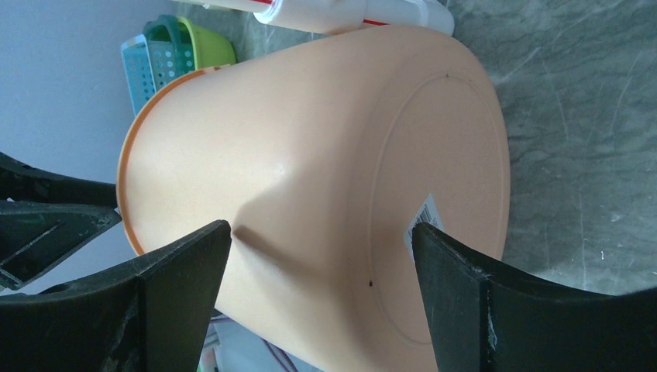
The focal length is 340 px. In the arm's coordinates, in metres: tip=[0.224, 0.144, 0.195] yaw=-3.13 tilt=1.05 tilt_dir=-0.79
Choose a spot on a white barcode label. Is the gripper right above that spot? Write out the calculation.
White barcode label: pixel (430, 213)
Going straight down, the gripper lands at: (321, 226)
Error right in the picture ≈ 0.022 m
Error up in the picture ≈ 0.002 m
Picture right, in the arm's axes = (cos(yaw), sin(yaw)) = (cos(-3.13), sin(-3.13)) = (-1.000, -0.012)
Picture up, in the arm's axes = (-sin(yaw), cos(yaw)) = (0.012, -1.000)
Move = error right × picture right + error up × picture up = 0.022 × (-1.000, -0.012) + 0.002 × (0.012, -1.000) = (-0.022, -0.002) m
Goal = tip + move = (0.224, 0.144) + (-0.022, -0.002) = (0.202, 0.142) m
Length of the move = √((-0.022)² + (-0.002)²) = 0.022 m
Lined up (within 0.02 m)? 0.022 ≥ 0.02, so no
